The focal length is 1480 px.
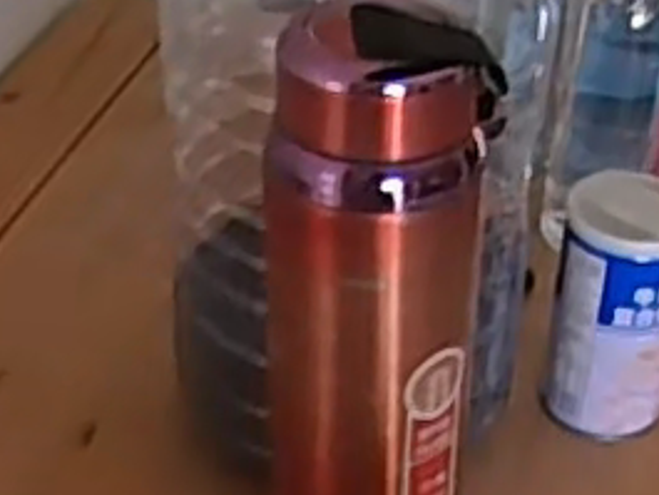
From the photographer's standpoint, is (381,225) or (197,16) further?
(197,16)

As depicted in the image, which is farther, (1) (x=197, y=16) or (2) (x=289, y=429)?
(1) (x=197, y=16)

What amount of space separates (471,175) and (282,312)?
8.7 cm

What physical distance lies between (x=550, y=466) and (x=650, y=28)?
24.9cm

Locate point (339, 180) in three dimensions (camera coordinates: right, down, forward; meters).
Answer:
(0.004, -0.023, 0.504)

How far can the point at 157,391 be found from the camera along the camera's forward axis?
0.770 meters

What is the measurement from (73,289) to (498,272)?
28.1 centimetres

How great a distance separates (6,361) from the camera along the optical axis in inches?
31.32

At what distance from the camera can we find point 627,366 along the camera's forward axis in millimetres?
722

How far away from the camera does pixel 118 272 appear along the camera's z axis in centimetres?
87.2

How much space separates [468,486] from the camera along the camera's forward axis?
725mm

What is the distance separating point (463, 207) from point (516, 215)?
168 millimetres

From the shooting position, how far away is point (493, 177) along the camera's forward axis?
25.98 inches

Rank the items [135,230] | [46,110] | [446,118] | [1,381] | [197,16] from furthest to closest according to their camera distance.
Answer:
[46,110] > [135,230] > [1,381] > [197,16] > [446,118]

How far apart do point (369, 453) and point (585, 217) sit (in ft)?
0.653

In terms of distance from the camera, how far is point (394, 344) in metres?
0.531

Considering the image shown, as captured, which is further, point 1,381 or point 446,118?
point 1,381

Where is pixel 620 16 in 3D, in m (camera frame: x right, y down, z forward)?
(0.161, -0.128, 0.813)

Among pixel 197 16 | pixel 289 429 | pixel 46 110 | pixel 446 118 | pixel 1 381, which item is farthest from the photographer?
pixel 46 110

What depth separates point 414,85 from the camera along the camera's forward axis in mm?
486

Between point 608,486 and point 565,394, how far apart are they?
5.1 centimetres

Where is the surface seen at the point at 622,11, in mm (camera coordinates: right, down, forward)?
(162, -131, 813)

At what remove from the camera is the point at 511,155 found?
2.162 feet
